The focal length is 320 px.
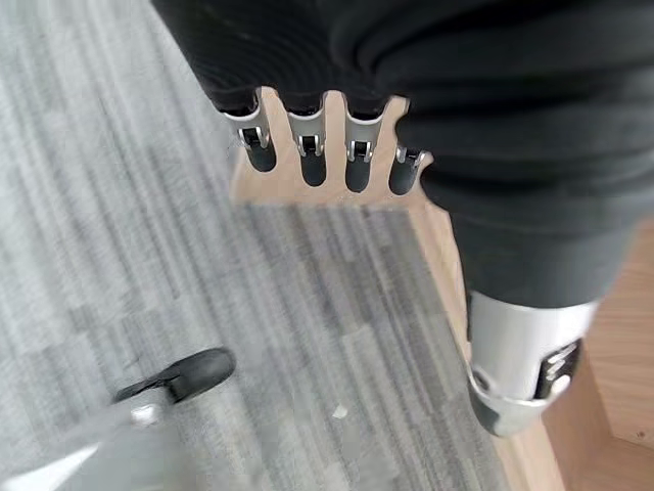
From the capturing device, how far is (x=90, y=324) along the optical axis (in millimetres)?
508

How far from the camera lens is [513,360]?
0.259ft

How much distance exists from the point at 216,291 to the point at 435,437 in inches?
23.15

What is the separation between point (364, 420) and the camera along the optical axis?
67.1 cm

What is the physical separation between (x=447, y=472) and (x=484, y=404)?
2.663ft

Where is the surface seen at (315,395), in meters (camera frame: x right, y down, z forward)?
(-0.036, 0.261, 0.634)

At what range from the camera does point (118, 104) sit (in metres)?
0.56

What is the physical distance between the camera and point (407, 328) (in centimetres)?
74.3

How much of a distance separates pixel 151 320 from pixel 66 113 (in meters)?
0.37

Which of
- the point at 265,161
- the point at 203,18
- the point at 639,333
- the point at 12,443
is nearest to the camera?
the point at 203,18

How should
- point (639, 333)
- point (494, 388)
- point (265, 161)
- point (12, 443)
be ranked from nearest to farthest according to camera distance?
point (494, 388) → point (265, 161) → point (12, 443) → point (639, 333)

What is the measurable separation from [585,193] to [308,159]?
13.1cm

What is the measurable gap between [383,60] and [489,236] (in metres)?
0.04

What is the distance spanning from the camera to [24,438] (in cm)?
46.2

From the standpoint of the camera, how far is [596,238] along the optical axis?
58mm

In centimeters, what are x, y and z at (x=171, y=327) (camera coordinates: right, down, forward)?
(-27.6, 11.0, 55.0)

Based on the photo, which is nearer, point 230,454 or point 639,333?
point 230,454

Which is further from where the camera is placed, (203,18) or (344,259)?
(344,259)

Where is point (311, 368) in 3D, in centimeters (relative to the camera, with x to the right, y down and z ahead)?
(-4.4, 21.0, 63.8)

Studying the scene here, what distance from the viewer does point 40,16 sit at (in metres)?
0.53

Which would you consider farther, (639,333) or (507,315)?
(639,333)

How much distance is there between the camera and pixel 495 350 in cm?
8.1
